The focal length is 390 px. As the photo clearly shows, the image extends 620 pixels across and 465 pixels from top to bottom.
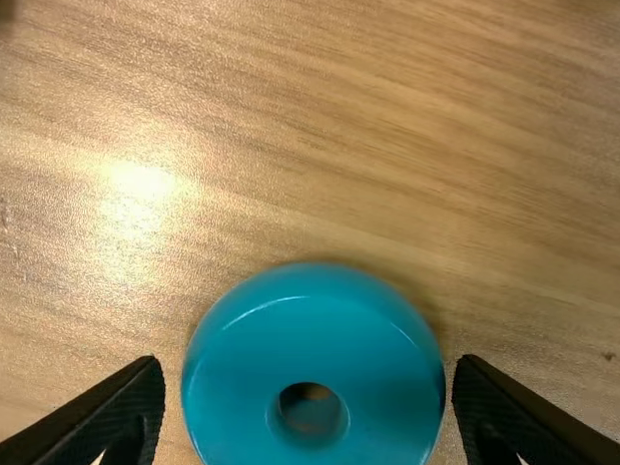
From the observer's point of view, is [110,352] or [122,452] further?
[110,352]

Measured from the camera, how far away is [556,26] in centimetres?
8.7

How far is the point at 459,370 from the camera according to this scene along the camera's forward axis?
0.296ft

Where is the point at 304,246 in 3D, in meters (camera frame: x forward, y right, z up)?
(0.099, -0.001, -0.003)

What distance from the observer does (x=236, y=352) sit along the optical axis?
0.276ft

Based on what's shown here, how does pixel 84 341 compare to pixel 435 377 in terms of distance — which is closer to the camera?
pixel 435 377

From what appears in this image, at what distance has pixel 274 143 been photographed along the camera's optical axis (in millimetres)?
95

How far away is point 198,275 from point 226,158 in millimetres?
31

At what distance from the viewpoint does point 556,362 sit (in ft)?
0.333

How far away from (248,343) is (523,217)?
7.2cm

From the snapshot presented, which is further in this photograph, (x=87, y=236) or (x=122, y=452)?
(x=87, y=236)

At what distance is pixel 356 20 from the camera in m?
0.089

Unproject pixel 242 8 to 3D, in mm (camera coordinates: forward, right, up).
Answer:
(89, -16, 52)

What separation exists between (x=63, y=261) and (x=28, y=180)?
0.074 feet

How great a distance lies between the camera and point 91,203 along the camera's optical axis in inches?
3.92

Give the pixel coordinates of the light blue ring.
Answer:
(312, 333)

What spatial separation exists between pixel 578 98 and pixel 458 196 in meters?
0.035

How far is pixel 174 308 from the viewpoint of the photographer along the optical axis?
104mm
